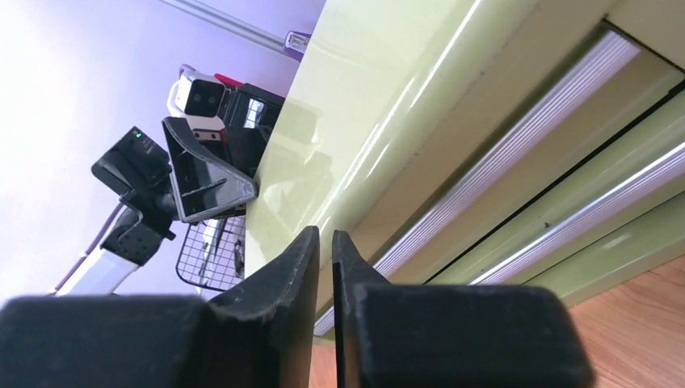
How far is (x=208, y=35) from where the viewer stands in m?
0.87

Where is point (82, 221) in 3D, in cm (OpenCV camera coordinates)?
(-64.2, 7.3, 86.0)

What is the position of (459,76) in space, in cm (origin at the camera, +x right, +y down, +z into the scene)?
(3.6, -3.5, 10.4)

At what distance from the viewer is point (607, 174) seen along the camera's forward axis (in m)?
0.14

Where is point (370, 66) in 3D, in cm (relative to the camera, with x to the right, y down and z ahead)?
(1.4, -5.5, 15.3)

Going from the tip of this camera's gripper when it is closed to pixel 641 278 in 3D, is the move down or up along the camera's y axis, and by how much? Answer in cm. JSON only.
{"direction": "down", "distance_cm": 3.0}

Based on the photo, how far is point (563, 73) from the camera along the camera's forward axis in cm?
10.3

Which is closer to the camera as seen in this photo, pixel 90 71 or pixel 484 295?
pixel 484 295

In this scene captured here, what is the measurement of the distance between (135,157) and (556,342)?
42.4 cm

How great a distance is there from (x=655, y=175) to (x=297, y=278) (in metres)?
0.14

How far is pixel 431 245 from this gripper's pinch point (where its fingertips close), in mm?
58

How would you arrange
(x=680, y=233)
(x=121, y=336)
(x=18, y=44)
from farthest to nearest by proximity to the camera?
(x=18, y=44) → (x=680, y=233) → (x=121, y=336)

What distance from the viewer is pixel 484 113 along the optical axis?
113 mm

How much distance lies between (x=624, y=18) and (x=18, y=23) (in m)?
1.07

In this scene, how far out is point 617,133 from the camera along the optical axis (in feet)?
0.43

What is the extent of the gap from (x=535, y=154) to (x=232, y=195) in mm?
234

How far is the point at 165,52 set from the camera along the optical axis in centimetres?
85.0

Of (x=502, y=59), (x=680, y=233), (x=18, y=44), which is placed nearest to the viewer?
(x=502, y=59)

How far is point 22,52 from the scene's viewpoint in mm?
764

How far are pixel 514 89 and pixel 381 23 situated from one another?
7.3cm

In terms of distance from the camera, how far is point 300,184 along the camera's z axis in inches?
7.73

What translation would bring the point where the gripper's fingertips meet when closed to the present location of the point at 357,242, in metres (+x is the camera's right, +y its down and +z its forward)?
(0.014, 0.005, 0.011)

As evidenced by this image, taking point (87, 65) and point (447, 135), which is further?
point (87, 65)

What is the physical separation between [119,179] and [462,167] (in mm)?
385

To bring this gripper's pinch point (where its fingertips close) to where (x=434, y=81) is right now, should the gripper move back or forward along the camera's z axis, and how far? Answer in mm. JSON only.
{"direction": "back", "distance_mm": 41}

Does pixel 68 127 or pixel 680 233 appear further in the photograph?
pixel 68 127

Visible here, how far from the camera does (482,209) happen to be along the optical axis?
15.7 centimetres
